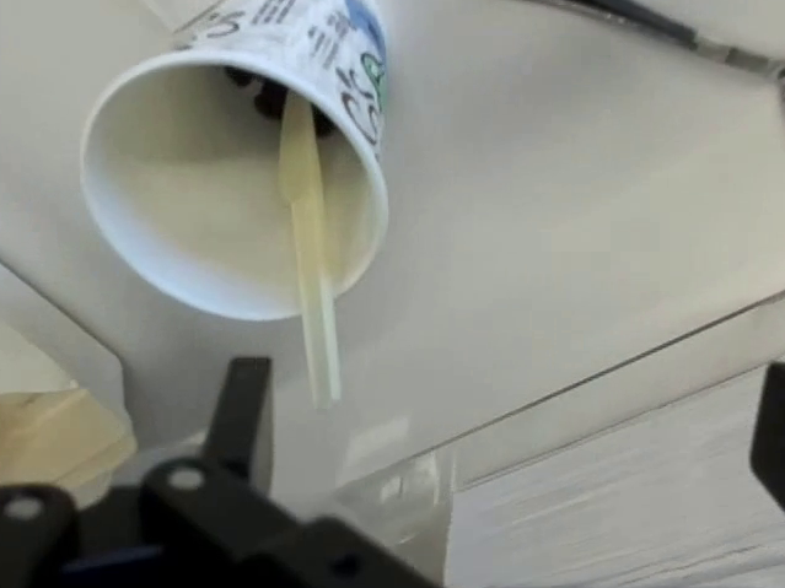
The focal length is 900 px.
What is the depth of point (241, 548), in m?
0.10
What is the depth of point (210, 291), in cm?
27.4
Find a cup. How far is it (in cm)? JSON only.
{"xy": [179, 161], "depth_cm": 29.0}
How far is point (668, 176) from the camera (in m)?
0.35
